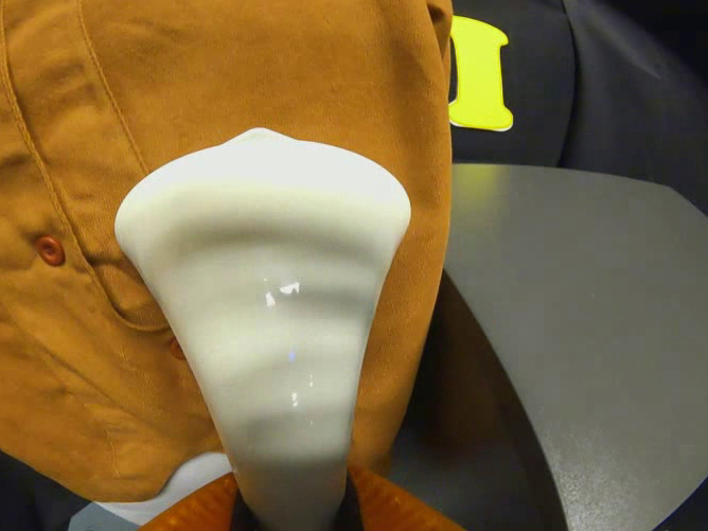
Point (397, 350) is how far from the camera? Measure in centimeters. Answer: approx. 14.9 cm
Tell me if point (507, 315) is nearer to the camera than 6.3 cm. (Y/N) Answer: N
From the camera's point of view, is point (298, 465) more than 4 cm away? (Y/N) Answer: Y
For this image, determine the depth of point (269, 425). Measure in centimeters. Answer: approx. 9.3 cm
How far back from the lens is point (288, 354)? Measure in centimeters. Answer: approx. 9.8 cm
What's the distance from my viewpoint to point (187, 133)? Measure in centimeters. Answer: approx. 10.0 cm
